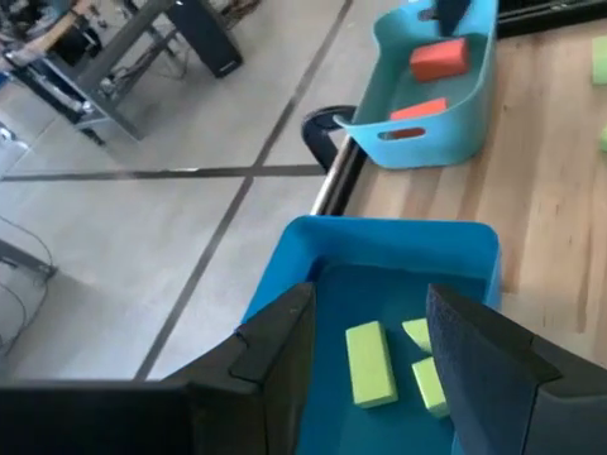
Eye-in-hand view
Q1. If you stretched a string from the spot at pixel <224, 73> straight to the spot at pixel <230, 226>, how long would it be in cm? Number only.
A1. 166

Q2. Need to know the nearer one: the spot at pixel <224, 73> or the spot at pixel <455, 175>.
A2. spot at pixel <455, 175>

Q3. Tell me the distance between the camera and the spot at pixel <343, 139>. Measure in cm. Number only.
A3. 51

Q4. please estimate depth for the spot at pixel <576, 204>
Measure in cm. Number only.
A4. 31

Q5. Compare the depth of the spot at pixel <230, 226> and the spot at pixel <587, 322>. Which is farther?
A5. spot at pixel <230, 226>

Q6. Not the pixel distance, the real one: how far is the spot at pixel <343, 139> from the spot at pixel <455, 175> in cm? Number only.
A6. 16

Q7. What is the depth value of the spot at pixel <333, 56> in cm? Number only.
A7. 251

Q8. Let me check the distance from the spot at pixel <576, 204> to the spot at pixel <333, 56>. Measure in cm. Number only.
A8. 243

